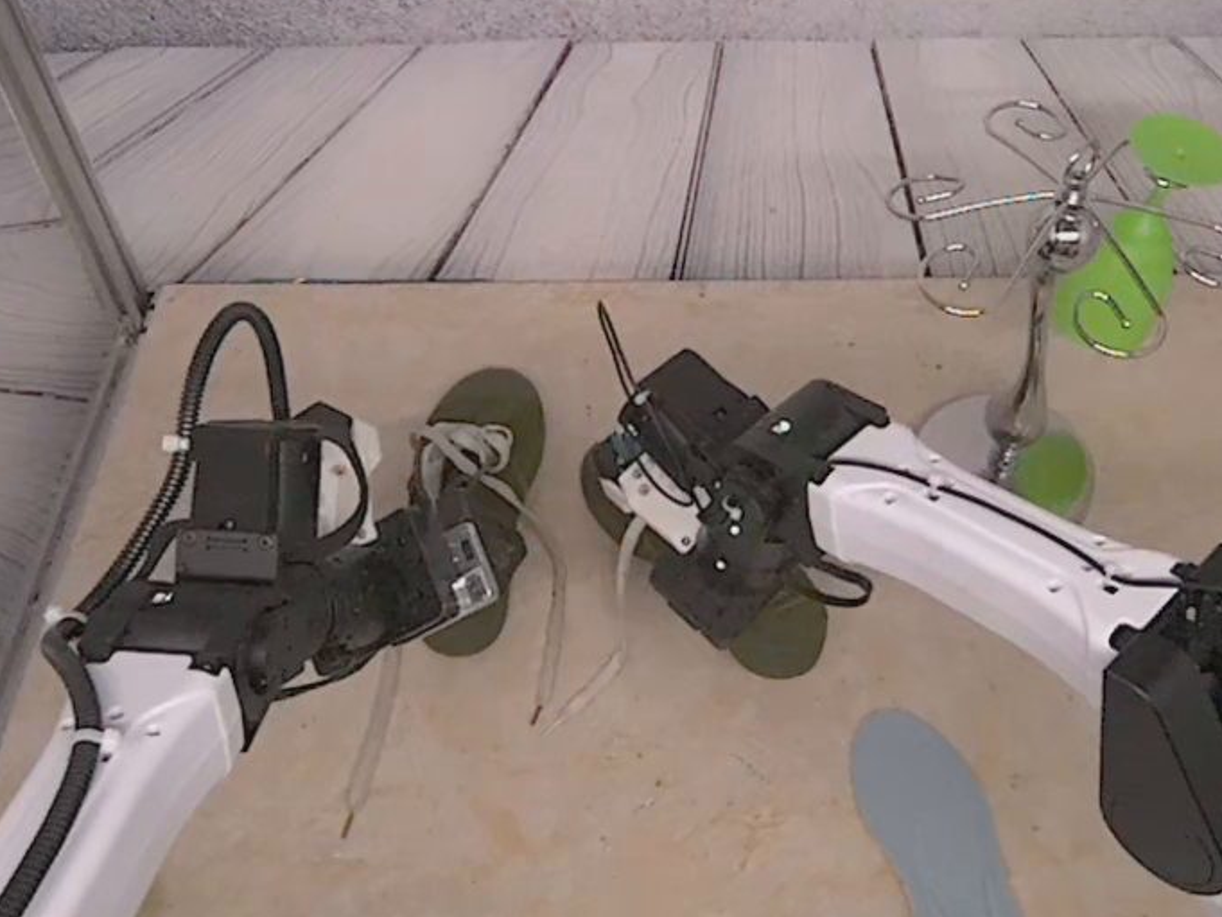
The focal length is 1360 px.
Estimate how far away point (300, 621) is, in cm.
63.7
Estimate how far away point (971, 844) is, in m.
0.907
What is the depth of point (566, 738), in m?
0.959
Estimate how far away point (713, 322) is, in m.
1.238
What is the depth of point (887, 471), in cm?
66.2
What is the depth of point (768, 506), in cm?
69.1
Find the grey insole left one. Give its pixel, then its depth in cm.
(933, 819), 92.2 cm
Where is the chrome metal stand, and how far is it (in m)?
(1048, 209), 0.883 m
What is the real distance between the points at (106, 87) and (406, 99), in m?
0.242
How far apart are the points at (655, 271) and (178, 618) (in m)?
0.723
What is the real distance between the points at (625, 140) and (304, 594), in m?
0.580
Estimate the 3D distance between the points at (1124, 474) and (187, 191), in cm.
83.5
